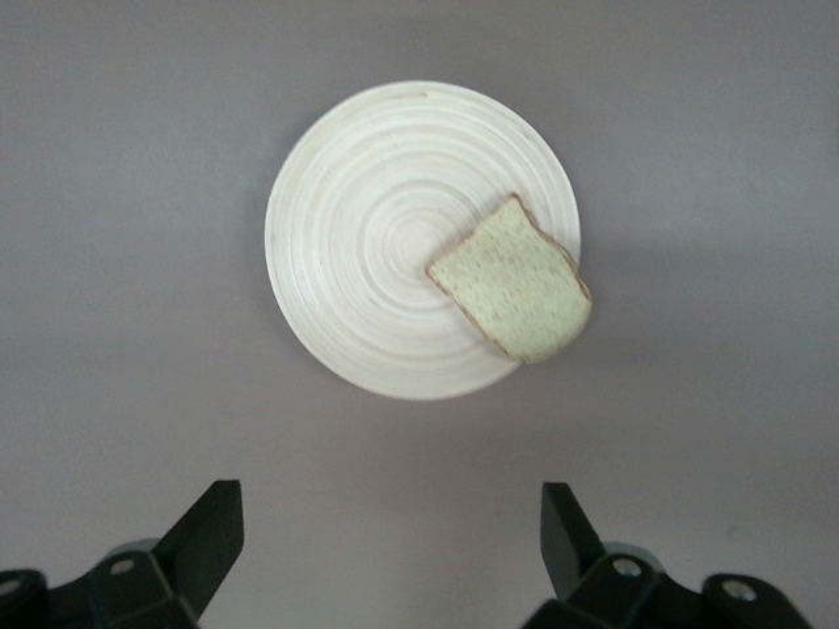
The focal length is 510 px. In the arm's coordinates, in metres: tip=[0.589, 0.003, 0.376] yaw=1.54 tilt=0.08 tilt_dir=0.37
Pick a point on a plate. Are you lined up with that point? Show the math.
Plate: at (369, 250)
Going straight down, the gripper lands at: (402, 322)
Gap right in the picture ≈ -0.032 m
Gap up in the picture ≈ 0.074 m
Picture right, in the arm's axes = (cos(yaw), sin(yaw)) = (cos(1.54), sin(1.54)) = (0.031, 1.000)
Picture up, in the arm's axes = (-sin(yaw), cos(yaw)) = (-1.000, 0.031)
Move = gap right × picture right + gap up × picture up = -0.032 × (0.031, 1.000) + 0.074 × (-1.000, 0.031) = (-0.075, -0.030) m
Goal = tip + move = (0.589, 0.003) + (-0.075, -0.030) = (0.514, -0.027) m
Length of the move = √((-0.075)² + (-0.030)²) = 0.081 m
Lined up (within 0.02 m)? 0.081 ≥ 0.02, so no
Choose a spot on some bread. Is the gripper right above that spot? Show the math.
Bread: at (514, 281)
Going straight down, the gripper lands at: (402, 322)
Gap right in the picture ≈ 0.109 m
Gap up in the picture ≈ 0.043 m
Picture right, in the arm's axes = (cos(yaw), sin(yaw)) = (cos(1.54), sin(1.54)) = (0.031, 1.000)
Picture up, in the arm's axes = (-sin(yaw), cos(yaw)) = (-1.000, 0.031)
Move = gap right × picture right + gap up × picture up = 0.109 × (0.031, 1.000) + 0.043 × (-1.000, 0.031) = (-0.040, 0.110) m
Goal = tip + move = (0.589, 0.003) + (-0.040, 0.110) = (0.549, 0.113) m
Length of the move = √((-0.040)² + 0.110²) = 0.117 m
Lined up (within 0.02 m)? 0.117 ≥ 0.02, so no
